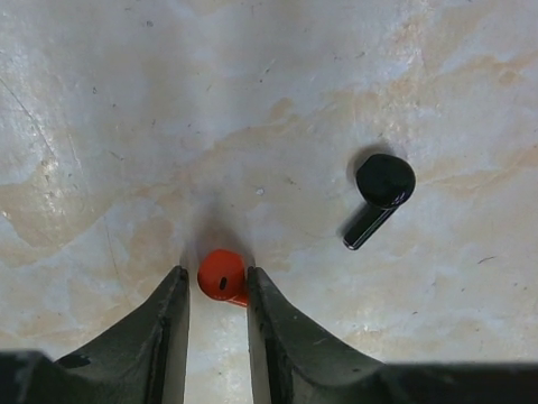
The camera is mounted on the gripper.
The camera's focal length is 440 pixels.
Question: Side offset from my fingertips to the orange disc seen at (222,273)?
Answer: 0.1cm to the right

